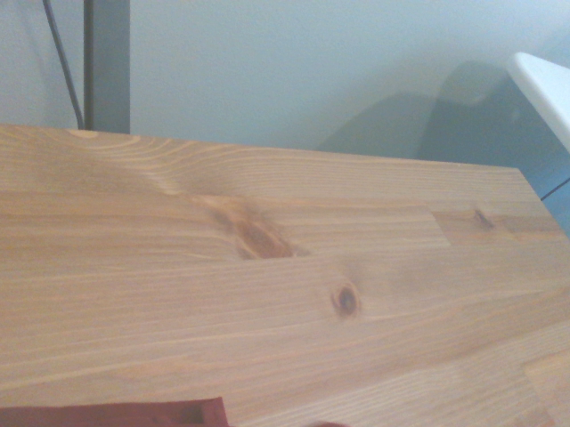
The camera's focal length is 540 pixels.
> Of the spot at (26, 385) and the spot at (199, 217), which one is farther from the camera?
The spot at (199, 217) is farther.
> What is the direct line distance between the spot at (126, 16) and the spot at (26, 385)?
Roughly 302 millimeters.
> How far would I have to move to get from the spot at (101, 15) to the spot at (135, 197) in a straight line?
Roughly 182 millimeters.
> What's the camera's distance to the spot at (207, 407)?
The depth is 240 millimeters.
